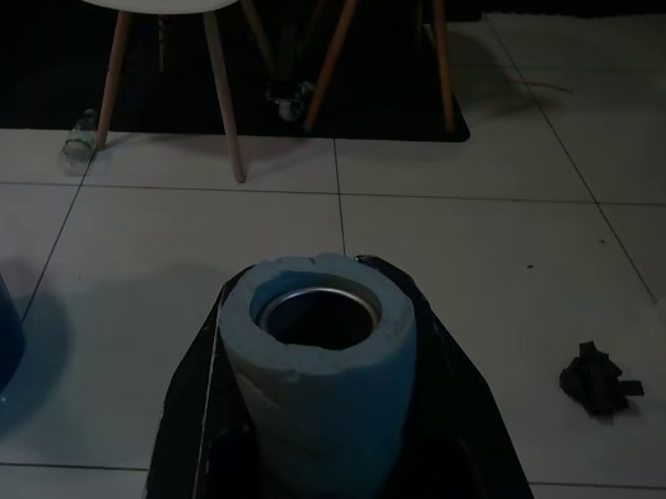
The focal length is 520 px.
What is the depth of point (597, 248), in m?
1.036
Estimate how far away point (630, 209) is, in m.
1.116
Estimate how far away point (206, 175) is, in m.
1.176
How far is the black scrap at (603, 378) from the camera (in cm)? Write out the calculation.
True size ≈ 8.4 cm
Opposite edges: (580, 404), (616, 364)
Apparent size = √((616 − 580)² + (404 − 364)²) = 54 px
Distance from the camera = focal length × true size / apparent size = 520 × 8.4 / 54 = 80.9 cm
